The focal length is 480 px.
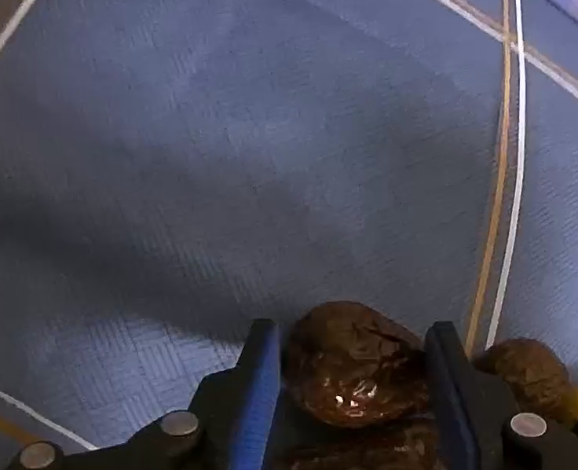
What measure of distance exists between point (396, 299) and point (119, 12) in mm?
136

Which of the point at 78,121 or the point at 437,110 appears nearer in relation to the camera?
the point at 78,121

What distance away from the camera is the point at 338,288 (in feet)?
0.489

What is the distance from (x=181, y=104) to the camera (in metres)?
0.148

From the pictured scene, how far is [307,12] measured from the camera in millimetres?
173

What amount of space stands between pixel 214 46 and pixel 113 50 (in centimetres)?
3.5

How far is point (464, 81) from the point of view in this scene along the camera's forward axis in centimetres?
18.8

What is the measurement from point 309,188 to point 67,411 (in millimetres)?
100

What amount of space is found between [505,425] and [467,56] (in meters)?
0.171

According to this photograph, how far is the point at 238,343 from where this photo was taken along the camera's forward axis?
0.445 ft

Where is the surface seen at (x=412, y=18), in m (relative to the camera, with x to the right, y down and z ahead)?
(0.053, -0.094, 0.190)

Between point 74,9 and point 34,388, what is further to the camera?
point 74,9

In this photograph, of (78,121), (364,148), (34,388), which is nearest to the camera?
(34,388)

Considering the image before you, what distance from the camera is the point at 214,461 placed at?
7.1 cm

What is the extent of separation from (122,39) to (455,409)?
0.146 m

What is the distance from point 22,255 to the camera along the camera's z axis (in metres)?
0.122

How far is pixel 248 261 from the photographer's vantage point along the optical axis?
143 millimetres

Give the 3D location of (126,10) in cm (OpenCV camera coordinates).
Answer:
(-5.9, -7.7, 15.0)

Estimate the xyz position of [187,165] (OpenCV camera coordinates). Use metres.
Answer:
(-0.031, -0.021, 0.144)

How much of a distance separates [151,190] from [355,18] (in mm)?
108

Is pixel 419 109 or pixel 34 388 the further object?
pixel 419 109

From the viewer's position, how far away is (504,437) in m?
0.070

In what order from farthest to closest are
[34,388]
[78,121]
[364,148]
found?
[364,148] > [78,121] > [34,388]
